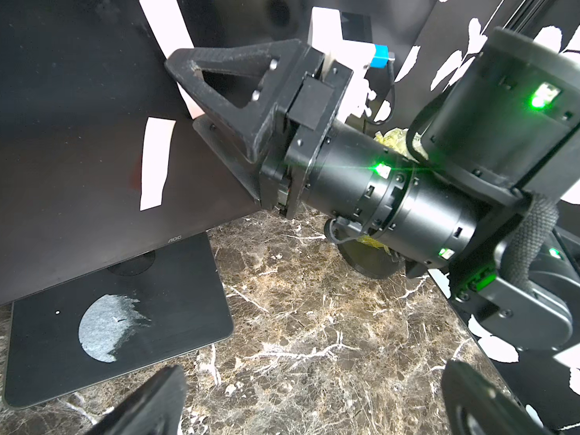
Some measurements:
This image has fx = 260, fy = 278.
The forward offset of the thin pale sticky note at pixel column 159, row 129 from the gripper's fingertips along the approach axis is 14.5 cm.
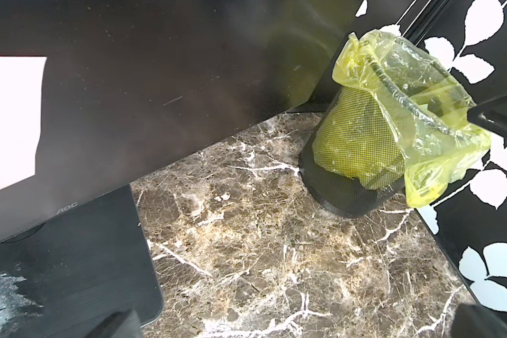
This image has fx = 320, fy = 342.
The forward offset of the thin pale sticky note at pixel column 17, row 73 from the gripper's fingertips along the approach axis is 8.5 cm.
